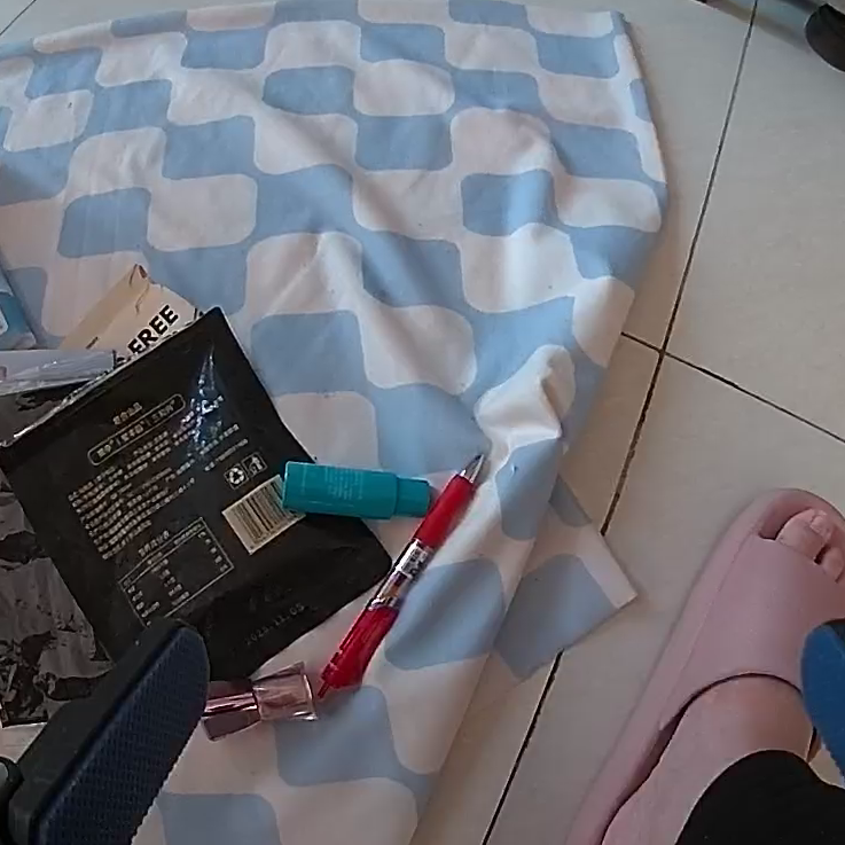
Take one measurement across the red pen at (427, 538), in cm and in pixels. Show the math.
True size ≈ 13.3 cm
Edge pixels: (333, 689), (479, 455)
Size in pixels = √((479 - 333)² + (689 - 455)²) = 276 px
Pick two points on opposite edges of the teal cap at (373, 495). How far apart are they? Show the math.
True size ≈ 7.1 cm
Edge pixels: (283, 485), (430, 502)
Size in pixels = √((430 - 283)² + (502 - 485)²) = 148 px
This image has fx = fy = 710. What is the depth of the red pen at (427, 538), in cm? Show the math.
Depth = focal length · true size / size in pixels = 710 · 13.3 / 276 = 34.2 cm
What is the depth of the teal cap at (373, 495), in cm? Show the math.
Depth = focal length · true size / size in pixels = 710 · 7.1 / 148 = 34.1 cm
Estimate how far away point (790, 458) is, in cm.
39.0
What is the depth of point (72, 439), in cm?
32.1
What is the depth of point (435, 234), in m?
0.40
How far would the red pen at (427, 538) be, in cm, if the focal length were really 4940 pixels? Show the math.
Depth = focal length · true size / size in pixels = 4940 · 13.3 / 276 = 238.1 cm
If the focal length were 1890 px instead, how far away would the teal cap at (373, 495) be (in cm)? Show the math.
Depth = focal length · true size / size in pixels = 1890 · 7.1 / 148 = 90.7 cm
